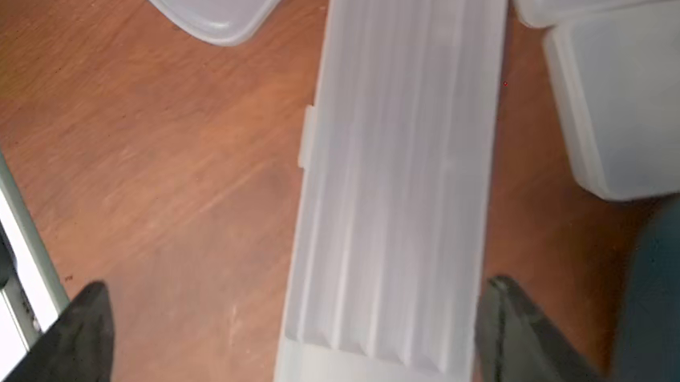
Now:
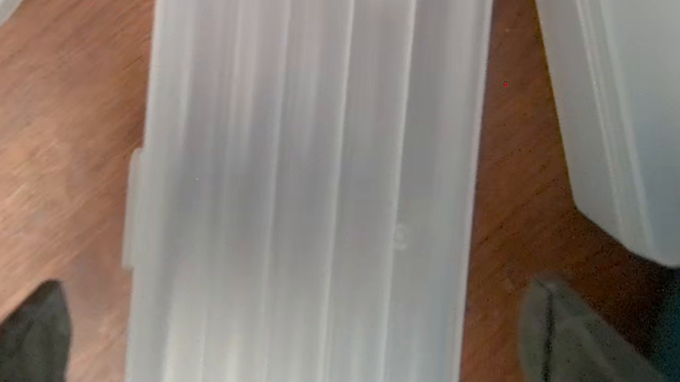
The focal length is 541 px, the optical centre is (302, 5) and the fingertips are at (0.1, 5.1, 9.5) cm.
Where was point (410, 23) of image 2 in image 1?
[457, 51]
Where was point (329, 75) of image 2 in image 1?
[410, 77]
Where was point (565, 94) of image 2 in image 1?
[559, 102]
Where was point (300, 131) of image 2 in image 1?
[393, 106]
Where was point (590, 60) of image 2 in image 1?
[565, 80]
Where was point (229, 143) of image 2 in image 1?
[356, 109]
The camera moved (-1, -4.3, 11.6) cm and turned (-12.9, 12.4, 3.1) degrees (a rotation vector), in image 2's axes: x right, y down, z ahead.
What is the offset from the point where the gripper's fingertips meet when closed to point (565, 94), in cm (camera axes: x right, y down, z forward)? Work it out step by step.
Match in image 1: (559, 102)
Lens distortion: small
Without the rotation = (559, 102) rotated by (12.9, -12.4, -3.1) degrees = (426, -34)
Shift in x = 426 - 565 = -139 px
Pixels from centre = 426 - 302 = 124 px
Depth = (focal length · move right - pixels from centre · move ahead) / shift = (541 · (-1) - 124 · 11.6) / (-139) = (-541 - 1438.4) / (-139) = -1979.4 / (-139) = 14.2 cm
Right of the camera ≈ 7.0 cm
Down from the camera ≈ 2.2 cm
From the fingertips = (right, down, depth) - fingertips = (7.0, 2.2, 14.2) - (0.1, 5.1, 9.5) = (6.9, -2.9, 4.7) cm
Is that point where the fingertips would close? no
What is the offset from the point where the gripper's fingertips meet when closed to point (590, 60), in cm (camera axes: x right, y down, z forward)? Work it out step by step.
Match in image 1: (565, 80)
Lens distortion: small
Without the rotation = (565, 80) rotated by (12.9, -12.4, -3.1) degrees = (431, -54)
Shift in x = 431 - 590 = -159 px
Pixels from centre = 431 - 302 = 129 px
Depth = (focal length · move right - pixels from centre · move ahead) / shift = (541 · (-1) - 129 · 11.6) / (-159) = (-541 - 1496.4) / (-159) = -2037.4 / (-159) = 12.8 cm
Right of the camera = (x - centre x) · depth / focal length = (590 - 302) · 12.8 / 541 = 6.8 cm
Down from the camera = (y - centre y) · depth / focal length = (60 - 5) · 12.8 / 541 = 1.3 cm
From the fingertips = (right, down, depth) - fingertips = (6.8, 1.3, 12.8) - (0.1, 5.1, 9.5) = (6.7, -3.8, 3.3) cm
Is that point where the fingertips would close? no
